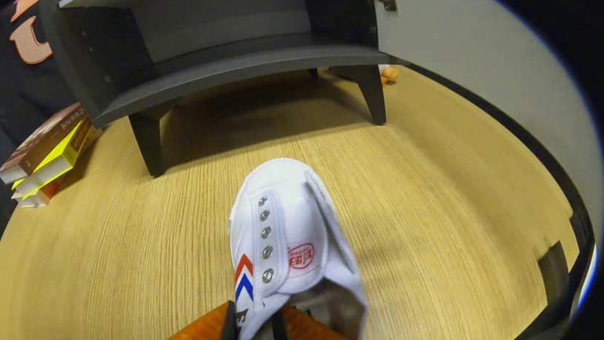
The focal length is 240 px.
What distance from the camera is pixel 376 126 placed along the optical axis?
333 mm

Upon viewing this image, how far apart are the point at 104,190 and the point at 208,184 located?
6.99 inches

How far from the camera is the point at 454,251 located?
18.4cm

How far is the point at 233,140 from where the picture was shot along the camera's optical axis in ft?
1.053

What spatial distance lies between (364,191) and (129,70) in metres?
0.379

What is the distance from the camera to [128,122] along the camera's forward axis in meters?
0.428

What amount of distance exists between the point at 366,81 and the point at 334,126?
0.088 meters

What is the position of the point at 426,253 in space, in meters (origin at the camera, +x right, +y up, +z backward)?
(0.117, -0.078, -0.186)

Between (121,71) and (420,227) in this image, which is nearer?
(420,227)

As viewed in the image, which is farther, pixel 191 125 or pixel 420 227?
pixel 191 125

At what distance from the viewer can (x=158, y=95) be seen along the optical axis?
200 millimetres

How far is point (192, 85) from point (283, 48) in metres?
0.145

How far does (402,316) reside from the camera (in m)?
0.145

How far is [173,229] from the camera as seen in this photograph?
8.32 inches

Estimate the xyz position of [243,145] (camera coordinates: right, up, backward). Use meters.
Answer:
(-0.075, 0.038, -0.310)

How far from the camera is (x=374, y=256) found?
18.7cm

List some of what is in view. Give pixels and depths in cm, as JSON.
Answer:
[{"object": "wooden floor", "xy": [110, 258], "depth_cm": 18.2}, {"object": "open shoe cabinet", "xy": [221, 29], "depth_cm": 40.3}]
